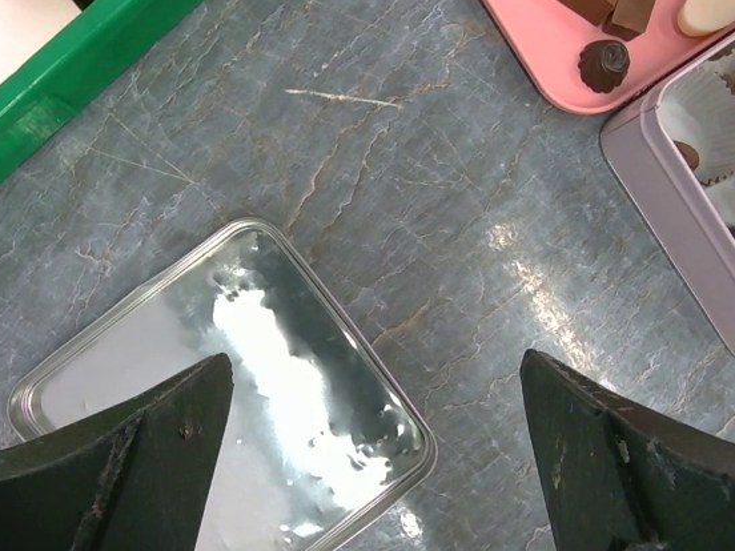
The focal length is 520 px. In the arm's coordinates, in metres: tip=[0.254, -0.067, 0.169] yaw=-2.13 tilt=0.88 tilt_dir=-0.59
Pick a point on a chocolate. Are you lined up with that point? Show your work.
Chocolate: at (603, 60)
Where the gripper would land if lowered vertically: (371, 329)
Offset right in the image ~ 0.132 m
Offset up in the image ~ 0.152 m
Image right, in the arm's axes = (cos(yaw), sin(yaw)) = (cos(-2.13), sin(-2.13)) = (-0.531, -0.848)
Image up, in the arm's axes = (-sin(yaw), cos(yaw)) = (0.848, -0.531)
Move = offset right * image right + offset up * image up = 0.132 * (-0.531, -0.848) + 0.152 * (0.848, -0.531) = (0.059, -0.193) m
New position = tip + move = (0.254, -0.067) + (0.059, -0.193) = (0.313, -0.260) m
Length of the move = sqrt(0.059**2 + (-0.193)**2) = 0.202 m
Lined up (within 0.02 m)? 0.202 >= 0.02, so no
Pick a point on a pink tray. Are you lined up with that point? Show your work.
Pink tray: at (543, 31)
Where the gripper would land if lowered vertically: (371, 329)
Offset right in the image ~ 0.103 m
Offset up in the image ~ 0.175 m
Image right, in the arm's axes = (cos(yaw), sin(yaw)) = (cos(-2.13), sin(-2.13)) = (-0.531, -0.848)
Image up, in the arm's axes = (-sin(yaw), cos(yaw)) = (0.848, -0.531)
Move = offset right * image right + offset up * image up = 0.103 * (-0.531, -0.848) + 0.175 * (0.848, -0.531) = (0.094, -0.180) m
New position = tip + move = (0.254, -0.067) + (0.094, -0.180) = (0.348, -0.247) m
Length of the move = sqrt(0.094**2 + (-0.180)**2) = 0.203 m
Lined up (within 0.02 m)? 0.203 >= 0.02, so no
